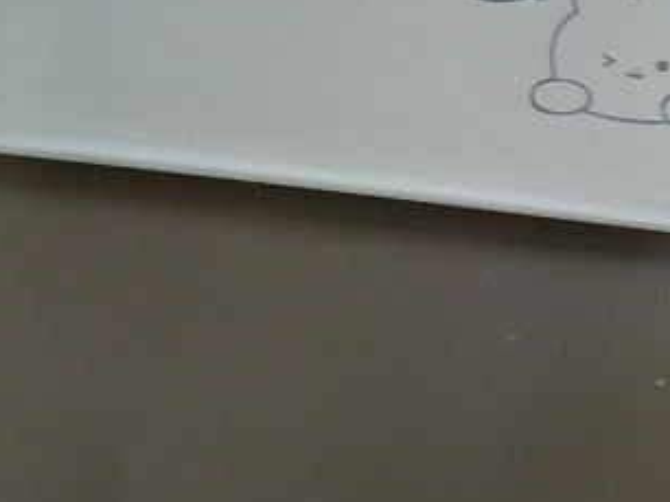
how far away is pixel (x=371, y=457) from the camera in this shot
Options: 0.303 meters | 0.659 meters
-> 0.303 meters
How far from pixel (x=401, y=312) is pixel (x=333, y=292)?
-> 0.022 meters.
Find the distance between pixel (x=53, y=110) and the camera.
Options: 0.336 meters | 0.233 meters | 0.485 meters | 0.161 meters
-> 0.336 meters
Distance of pixel (x=620, y=340) from the lens?
Options: 0.510 meters | 0.300 meters
-> 0.300 meters
Depth to pixel (x=401, y=312), please.
Options: 0.310 meters | 0.480 meters | 0.129 meters | 0.200 meters
-> 0.310 meters
